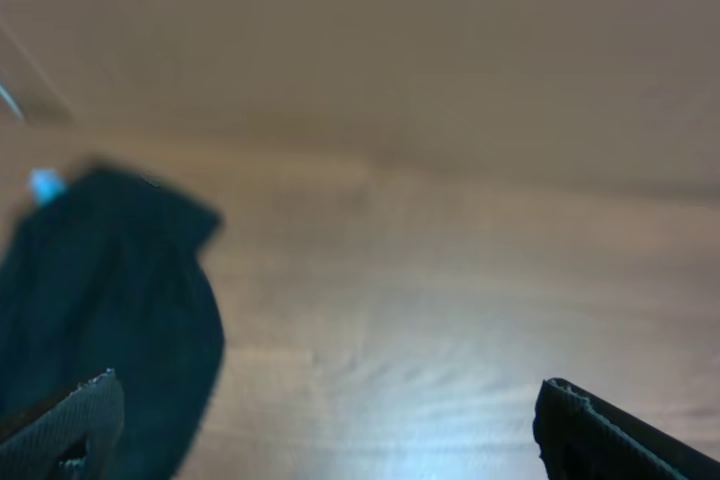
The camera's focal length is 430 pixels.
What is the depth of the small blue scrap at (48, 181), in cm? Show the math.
Physical span: about 3.7 cm
Edges: (31, 191), (60, 176)
Span in the image = sqrt((60 - 31)^2 + (191 - 176)^2) = 33 px
Distance = focal length * physical span / span in the image = 430 * 3.7 / 33 = 48.2 cm
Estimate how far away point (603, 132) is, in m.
0.450
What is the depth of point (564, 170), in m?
0.510
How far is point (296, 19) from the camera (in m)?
0.374
